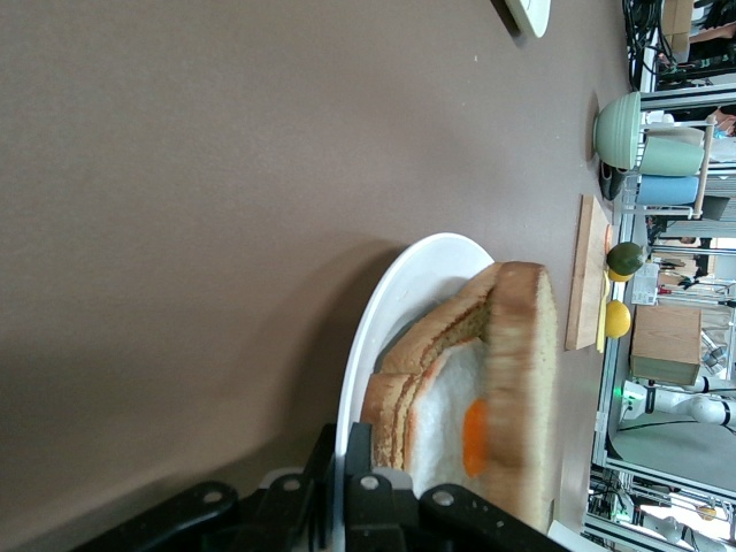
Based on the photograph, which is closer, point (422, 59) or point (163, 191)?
point (163, 191)

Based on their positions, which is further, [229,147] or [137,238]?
[229,147]

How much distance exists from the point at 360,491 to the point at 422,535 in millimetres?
18

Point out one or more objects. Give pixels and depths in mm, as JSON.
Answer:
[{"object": "egg-topped slice", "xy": [474, 436], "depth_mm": 185}]

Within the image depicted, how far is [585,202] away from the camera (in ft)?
2.226

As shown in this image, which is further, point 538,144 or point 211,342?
point 538,144

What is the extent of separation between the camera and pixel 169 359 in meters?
0.123

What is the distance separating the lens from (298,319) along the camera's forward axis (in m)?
0.167

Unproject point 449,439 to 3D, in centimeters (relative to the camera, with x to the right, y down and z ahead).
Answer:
(3.3, 6.7, 18.7)

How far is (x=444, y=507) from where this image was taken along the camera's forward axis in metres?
0.105

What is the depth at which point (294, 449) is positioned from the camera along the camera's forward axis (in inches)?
6.79

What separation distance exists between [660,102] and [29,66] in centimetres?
146.6

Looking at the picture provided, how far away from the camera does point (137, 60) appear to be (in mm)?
108

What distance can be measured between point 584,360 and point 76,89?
3.123ft

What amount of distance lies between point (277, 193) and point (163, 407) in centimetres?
7.5

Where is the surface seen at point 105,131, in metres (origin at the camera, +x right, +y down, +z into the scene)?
(-0.063, -0.035, 0.104)

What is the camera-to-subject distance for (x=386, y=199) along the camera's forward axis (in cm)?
21.1

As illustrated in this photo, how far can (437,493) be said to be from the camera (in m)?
0.110
